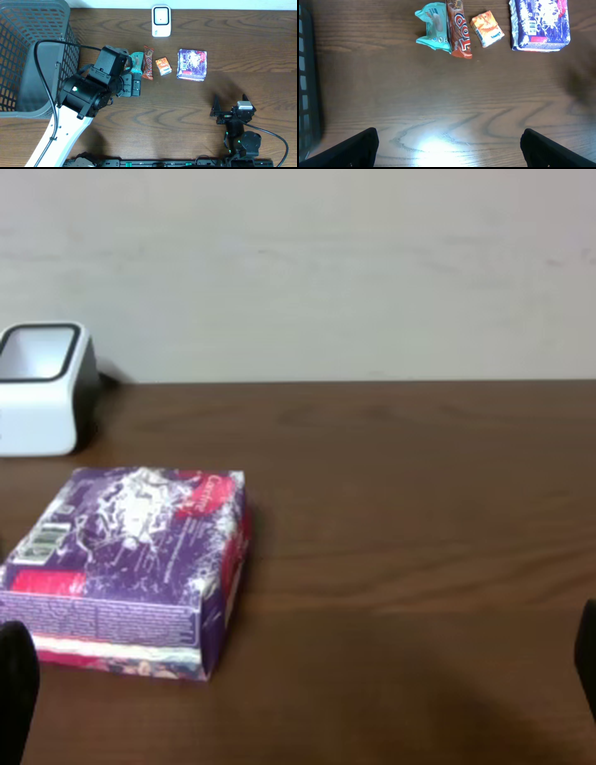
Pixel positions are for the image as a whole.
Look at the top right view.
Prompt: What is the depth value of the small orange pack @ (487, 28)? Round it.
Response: 14 inches

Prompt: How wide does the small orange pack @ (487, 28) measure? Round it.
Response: 2 inches

